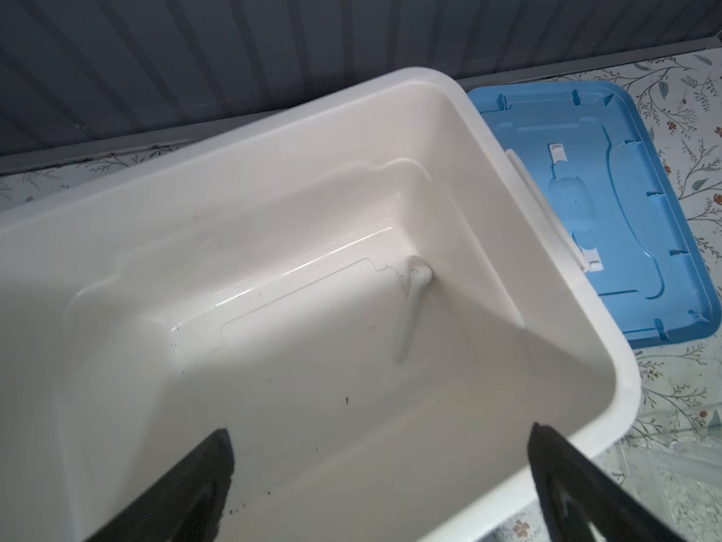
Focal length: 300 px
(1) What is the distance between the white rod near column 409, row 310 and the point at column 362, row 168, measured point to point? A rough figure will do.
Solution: 6 inches
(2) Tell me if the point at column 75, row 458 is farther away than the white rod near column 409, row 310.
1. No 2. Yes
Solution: 1. No
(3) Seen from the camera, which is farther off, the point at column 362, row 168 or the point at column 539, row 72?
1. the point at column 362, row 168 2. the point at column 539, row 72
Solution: 2. the point at column 539, row 72
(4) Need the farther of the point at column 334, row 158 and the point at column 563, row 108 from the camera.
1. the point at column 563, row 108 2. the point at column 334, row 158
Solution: 1. the point at column 563, row 108
